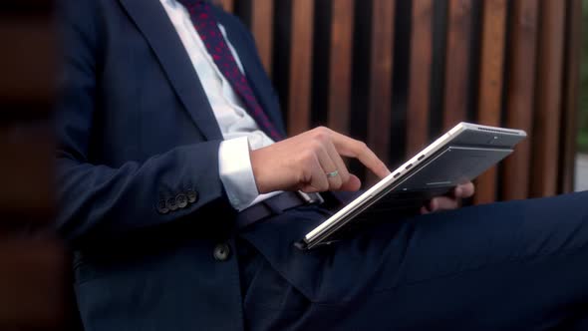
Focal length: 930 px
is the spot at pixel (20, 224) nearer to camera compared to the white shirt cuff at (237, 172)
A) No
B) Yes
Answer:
B
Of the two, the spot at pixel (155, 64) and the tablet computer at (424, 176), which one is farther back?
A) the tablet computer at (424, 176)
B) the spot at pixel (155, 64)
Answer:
B
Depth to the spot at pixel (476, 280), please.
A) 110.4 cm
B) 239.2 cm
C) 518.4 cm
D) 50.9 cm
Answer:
A
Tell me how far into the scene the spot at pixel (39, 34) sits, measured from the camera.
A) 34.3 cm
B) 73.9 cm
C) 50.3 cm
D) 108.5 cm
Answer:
C
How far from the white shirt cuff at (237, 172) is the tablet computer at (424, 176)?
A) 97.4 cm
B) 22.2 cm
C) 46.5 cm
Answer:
B
